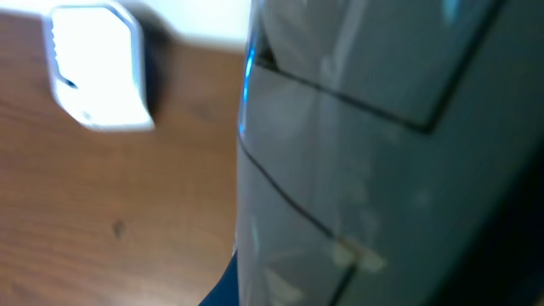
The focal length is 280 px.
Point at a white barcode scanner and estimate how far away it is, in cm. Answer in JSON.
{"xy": [93, 33], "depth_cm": 30.0}
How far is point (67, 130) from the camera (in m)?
0.354
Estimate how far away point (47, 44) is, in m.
0.383
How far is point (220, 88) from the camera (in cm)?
38.6
